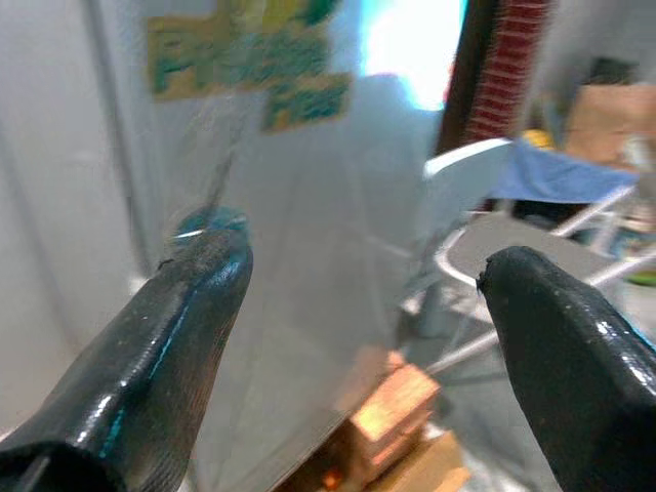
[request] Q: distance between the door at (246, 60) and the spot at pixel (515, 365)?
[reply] 30.7 cm
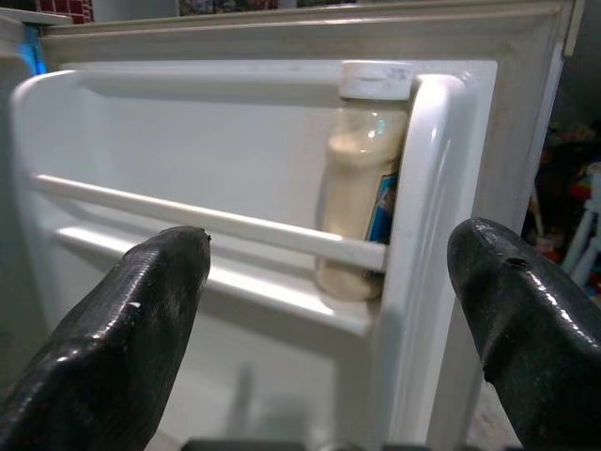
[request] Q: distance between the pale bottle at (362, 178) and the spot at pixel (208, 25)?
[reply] 18.4 cm
